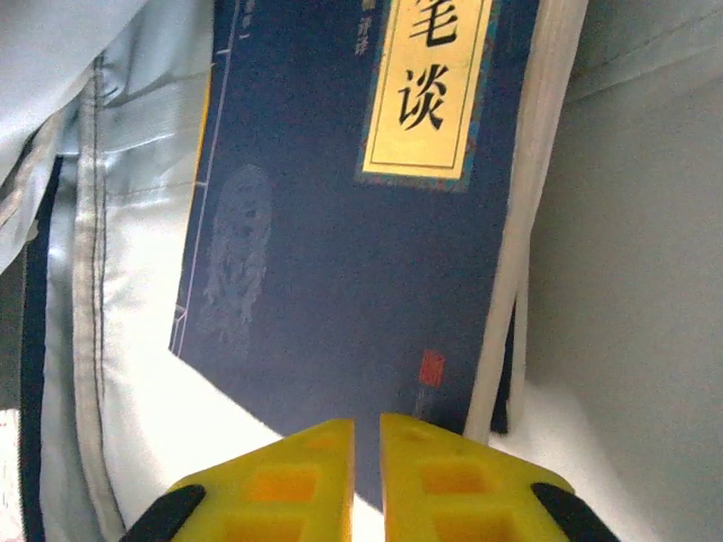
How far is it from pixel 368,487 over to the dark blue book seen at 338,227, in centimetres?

5.8 cm

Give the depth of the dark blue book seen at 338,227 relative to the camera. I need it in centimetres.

10.5 cm

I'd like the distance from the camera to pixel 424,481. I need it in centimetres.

6.7 cm

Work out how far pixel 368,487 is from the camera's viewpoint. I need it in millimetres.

94 mm

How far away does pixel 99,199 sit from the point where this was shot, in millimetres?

223 mm

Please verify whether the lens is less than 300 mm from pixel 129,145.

yes

